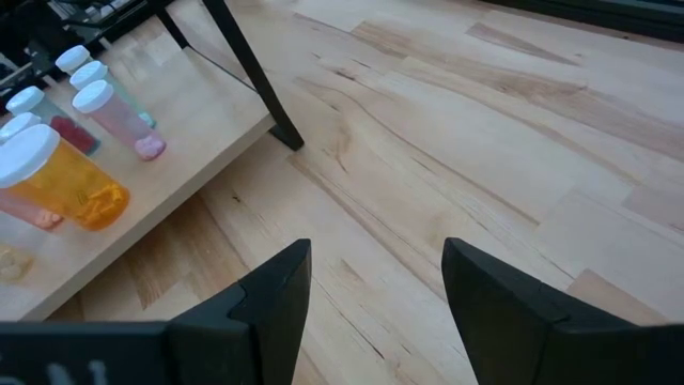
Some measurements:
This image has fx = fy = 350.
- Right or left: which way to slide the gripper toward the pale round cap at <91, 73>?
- left
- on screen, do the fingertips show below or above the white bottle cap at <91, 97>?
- below
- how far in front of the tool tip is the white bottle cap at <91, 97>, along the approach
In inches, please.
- approximately 5.8 in
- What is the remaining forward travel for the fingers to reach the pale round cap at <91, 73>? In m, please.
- approximately 0.178 m
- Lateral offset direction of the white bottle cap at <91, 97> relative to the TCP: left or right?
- left
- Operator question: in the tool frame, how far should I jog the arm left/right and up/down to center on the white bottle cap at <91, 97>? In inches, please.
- 7.2 in left, then 1.3 in up
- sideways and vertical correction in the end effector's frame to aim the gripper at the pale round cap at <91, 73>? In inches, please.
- 7.9 in left, then 1.9 in up
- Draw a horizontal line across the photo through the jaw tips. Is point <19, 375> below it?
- yes
